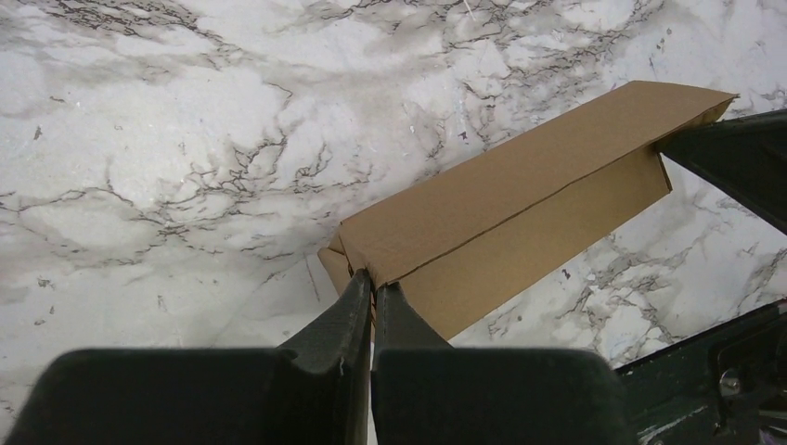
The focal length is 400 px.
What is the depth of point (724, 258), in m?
0.378
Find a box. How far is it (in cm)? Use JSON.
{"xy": [470, 234], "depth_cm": 14.3}
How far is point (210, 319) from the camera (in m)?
0.229
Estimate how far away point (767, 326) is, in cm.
39.4
